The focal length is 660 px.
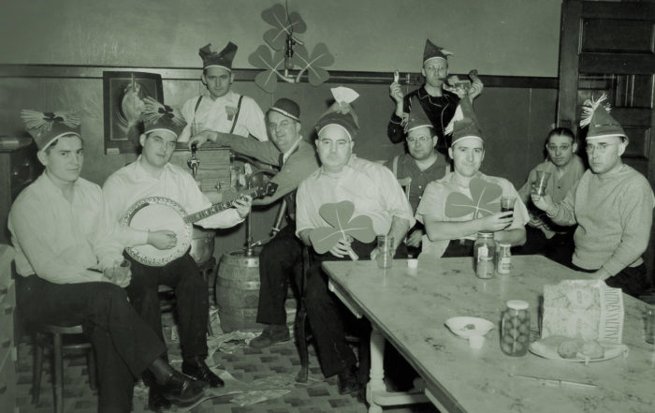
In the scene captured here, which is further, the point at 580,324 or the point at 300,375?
the point at 300,375

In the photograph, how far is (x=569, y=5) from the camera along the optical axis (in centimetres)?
571

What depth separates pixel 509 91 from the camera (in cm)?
646

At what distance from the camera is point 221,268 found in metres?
4.74

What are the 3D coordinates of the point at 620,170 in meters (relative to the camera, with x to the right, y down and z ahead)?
(1.64, -0.20, 3.68)

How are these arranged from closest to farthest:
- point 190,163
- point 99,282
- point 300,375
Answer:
point 99,282
point 300,375
point 190,163

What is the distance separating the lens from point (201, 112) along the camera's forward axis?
5582 millimetres

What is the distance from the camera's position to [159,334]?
3719 millimetres

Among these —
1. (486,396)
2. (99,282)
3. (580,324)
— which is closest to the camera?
(486,396)

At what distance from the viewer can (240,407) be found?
356cm

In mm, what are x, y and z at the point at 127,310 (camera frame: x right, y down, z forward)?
(-987, 513, 3252)

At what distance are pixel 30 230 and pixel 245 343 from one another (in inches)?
70.9

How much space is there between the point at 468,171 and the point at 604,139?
746 millimetres

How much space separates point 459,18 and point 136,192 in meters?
3.80

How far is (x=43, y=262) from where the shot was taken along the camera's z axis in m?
3.24

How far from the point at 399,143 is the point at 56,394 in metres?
3.92

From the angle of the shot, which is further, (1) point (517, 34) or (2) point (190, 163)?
(1) point (517, 34)

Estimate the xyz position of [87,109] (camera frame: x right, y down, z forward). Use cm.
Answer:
(-207, -84, 569)

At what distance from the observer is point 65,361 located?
13.9 ft

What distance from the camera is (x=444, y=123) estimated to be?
18.6 feet

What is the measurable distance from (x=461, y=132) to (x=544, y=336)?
179 centimetres

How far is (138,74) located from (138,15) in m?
0.57
